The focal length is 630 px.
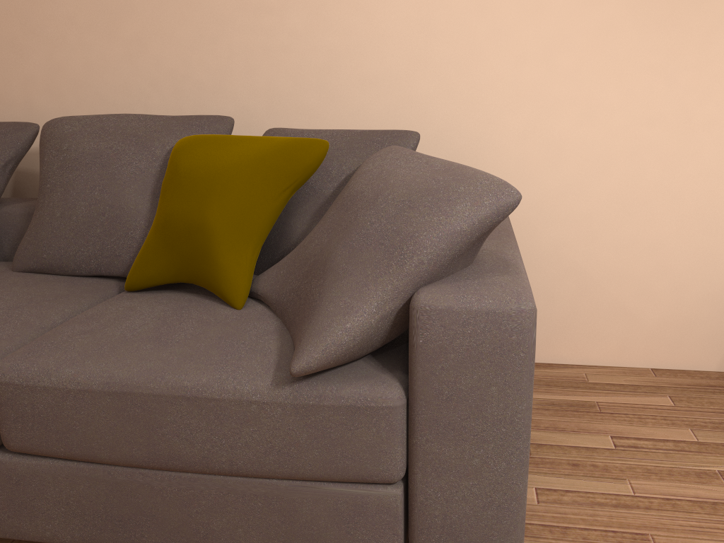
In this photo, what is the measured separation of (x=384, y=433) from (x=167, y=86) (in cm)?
200

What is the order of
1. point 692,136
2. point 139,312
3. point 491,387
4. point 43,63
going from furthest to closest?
point 43,63, point 692,136, point 139,312, point 491,387

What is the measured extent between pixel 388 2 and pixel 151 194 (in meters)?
1.20

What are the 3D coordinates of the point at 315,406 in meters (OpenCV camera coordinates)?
(-0.10, 0.30, 1.38)

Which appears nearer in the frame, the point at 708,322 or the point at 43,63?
the point at 708,322

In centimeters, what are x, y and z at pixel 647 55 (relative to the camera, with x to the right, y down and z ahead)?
(109, -82, 239)

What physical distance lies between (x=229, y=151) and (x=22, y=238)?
45.4 inches

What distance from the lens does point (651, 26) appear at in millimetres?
2362

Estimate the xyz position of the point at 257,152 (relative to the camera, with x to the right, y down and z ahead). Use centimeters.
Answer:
(-31, -36, 188)

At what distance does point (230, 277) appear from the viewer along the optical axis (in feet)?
5.83

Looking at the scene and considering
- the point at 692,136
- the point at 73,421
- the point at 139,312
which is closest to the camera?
the point at 73,421

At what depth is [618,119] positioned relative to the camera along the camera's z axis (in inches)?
97.2

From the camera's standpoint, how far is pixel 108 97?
2788 mm

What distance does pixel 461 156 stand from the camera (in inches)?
103

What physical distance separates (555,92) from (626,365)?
47.6 inches

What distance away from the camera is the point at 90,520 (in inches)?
62.1

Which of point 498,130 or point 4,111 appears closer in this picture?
point 498,130

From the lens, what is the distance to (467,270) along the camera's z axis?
1.47 meters

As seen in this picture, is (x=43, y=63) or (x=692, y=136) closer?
(x=692, y=136)

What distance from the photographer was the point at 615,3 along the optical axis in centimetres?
236

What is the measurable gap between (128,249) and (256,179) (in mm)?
609

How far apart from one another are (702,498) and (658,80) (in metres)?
1.52

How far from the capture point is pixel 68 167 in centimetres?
221
